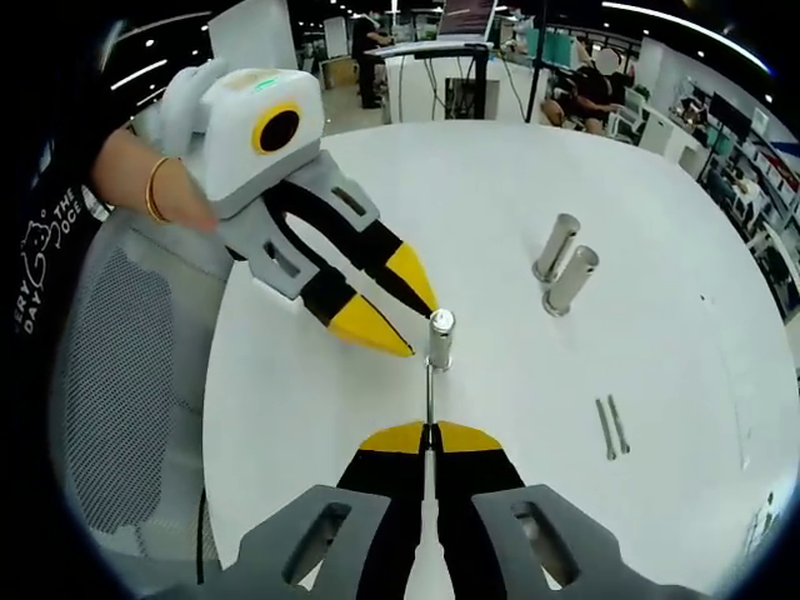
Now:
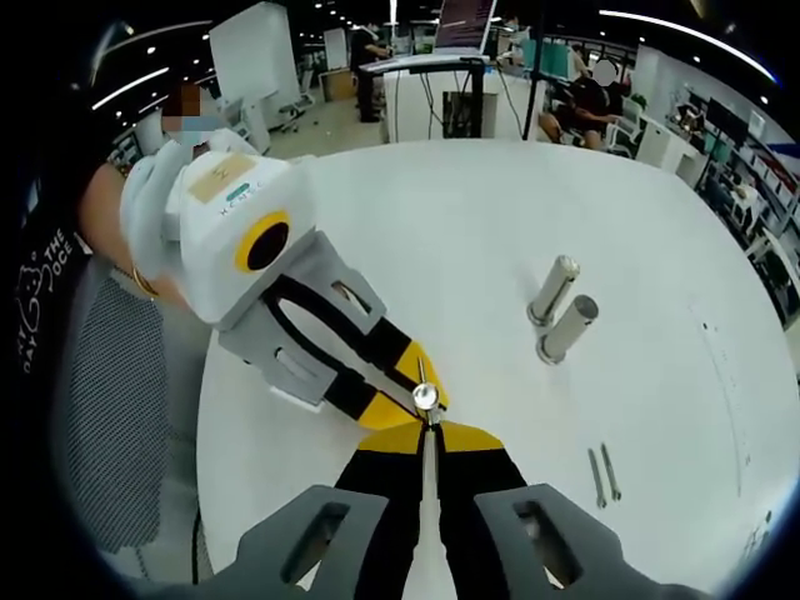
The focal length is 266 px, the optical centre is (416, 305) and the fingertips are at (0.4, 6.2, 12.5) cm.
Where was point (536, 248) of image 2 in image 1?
[539, 214]
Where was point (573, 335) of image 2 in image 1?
[576, 286]
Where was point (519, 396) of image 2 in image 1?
[526, 345]
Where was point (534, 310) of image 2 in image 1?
[539, 268]
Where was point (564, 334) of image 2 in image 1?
[568, 286]
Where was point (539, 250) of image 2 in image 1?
[542, 216]
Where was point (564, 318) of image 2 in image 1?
[567, 269]
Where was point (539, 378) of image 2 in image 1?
[544, 327]
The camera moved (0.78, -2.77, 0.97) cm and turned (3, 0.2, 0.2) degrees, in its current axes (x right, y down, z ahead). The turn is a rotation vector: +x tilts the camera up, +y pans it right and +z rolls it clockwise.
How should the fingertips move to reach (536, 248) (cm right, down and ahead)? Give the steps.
Match in image 1: (539, 214)
Lens distortion: too large to triangulate
Depth: about 26.1 cm
Right of the camera: about 13.0 cm
Down from the camera: about -6.2 cm
From the fingertips = (right, down, depth) - fingertips = (13.0, -6.2, 26.1) - (0.4, 6.2, 12.5) = (12.6, -12.4, 13.6) cm
If I closed now, would that point be between the fingertips? no
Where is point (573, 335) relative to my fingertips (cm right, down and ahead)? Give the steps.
Match in image 1: (576, 286)
Lens distortion: too large to triangulate
Depth: about 15.7 cm
Right of the camera: about 10.6 cm
Down from the camera: about 2.0 cm
From the fingertips = (right, down, depth) - fingertips = (10.6, 2.0, 15.7) - (0.4, 6.2, 12.5) = (10.2, -4.2, 3.2) cm
If I closed now, would that point be between the fingertips? no
